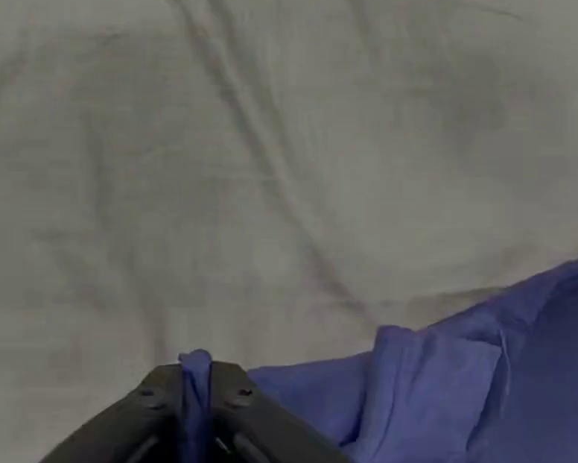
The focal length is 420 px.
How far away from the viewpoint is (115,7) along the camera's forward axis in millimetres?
203

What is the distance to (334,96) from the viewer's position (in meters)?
0.235

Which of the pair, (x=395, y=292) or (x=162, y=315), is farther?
(x=395, y=292)

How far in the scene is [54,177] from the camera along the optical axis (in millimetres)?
173

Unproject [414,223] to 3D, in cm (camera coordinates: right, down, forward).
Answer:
(7.0, -0.3, 23.2)

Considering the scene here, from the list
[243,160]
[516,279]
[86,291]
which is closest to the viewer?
[86,291]

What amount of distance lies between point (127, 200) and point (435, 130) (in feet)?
0.614

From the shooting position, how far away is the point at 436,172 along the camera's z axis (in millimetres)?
247

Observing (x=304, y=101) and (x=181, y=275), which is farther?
(x=304, y=101)

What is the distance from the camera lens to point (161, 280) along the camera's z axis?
18.0 cm

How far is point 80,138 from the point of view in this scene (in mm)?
181

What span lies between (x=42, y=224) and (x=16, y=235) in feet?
0.045

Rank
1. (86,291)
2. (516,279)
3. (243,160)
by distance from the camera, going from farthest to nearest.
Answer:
(516,279)
(243,160)
(86,291)

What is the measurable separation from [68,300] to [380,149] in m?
0.179

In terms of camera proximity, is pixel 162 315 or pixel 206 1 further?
pixel 206 1

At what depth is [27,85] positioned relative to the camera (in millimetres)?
176

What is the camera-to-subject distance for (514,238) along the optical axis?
10.14 inches

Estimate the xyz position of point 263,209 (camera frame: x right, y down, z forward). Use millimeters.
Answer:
(-12, -10, 204)

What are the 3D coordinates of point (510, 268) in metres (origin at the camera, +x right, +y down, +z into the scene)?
(0.141, 0.026, 0.251)

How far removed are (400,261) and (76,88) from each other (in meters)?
0.191

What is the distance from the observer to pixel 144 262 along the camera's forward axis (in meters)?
0.180

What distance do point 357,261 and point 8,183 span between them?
17.4cm

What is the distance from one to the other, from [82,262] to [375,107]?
181mm
